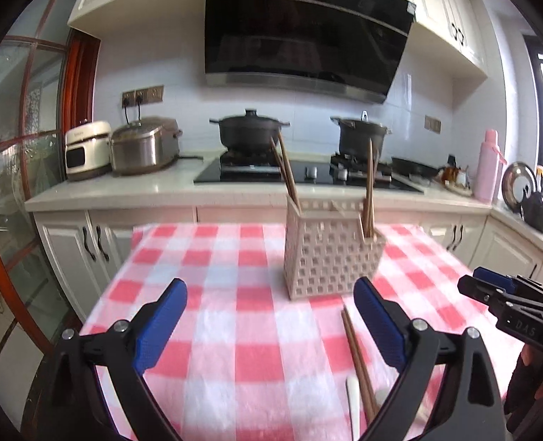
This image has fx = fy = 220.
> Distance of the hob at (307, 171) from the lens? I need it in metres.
0.646 m
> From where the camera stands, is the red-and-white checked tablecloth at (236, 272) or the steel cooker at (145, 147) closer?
the red-and-white checked tablecloth
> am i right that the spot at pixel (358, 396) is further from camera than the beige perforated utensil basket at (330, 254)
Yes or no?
no
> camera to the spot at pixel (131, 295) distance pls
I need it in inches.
11.6 in
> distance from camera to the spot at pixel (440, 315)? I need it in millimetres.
265 mm
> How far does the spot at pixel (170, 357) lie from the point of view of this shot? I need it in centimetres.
20.9 cm
